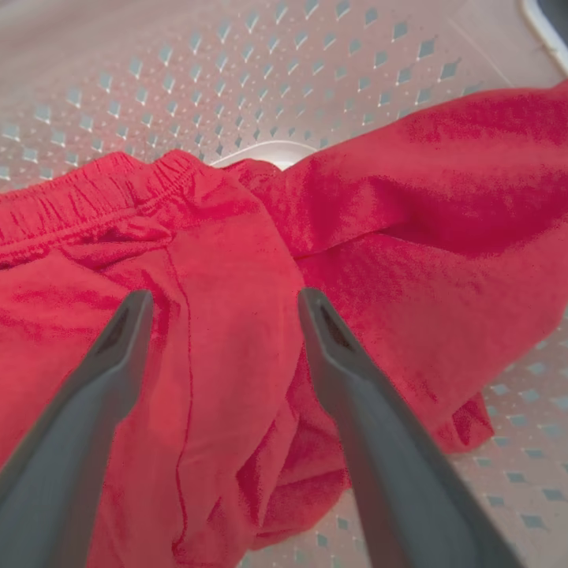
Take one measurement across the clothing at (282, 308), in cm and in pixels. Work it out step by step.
Physical span ≈ 19.0 cm
Endpoints: (258, 161), (317, 521)
Apparent span = sqrt((317 - 258)^2 + (521 - 161)^2) = 365 px
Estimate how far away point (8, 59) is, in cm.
11.2
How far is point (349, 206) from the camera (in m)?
0.163
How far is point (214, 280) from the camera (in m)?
0.146
